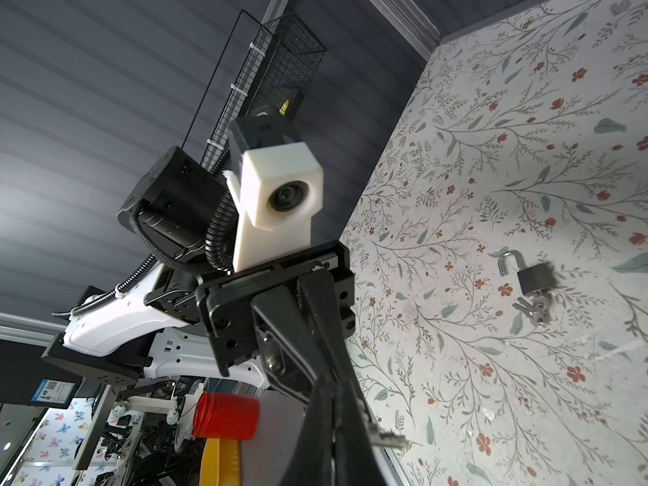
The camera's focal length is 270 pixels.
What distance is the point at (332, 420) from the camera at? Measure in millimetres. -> 73 mm
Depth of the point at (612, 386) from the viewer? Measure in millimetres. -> 237 mm
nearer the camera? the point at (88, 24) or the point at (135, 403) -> the point at (88, 24)
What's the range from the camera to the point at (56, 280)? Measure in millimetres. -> 628 mm
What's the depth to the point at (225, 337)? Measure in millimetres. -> 173 mm
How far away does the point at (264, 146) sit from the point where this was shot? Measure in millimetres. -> 118 mm
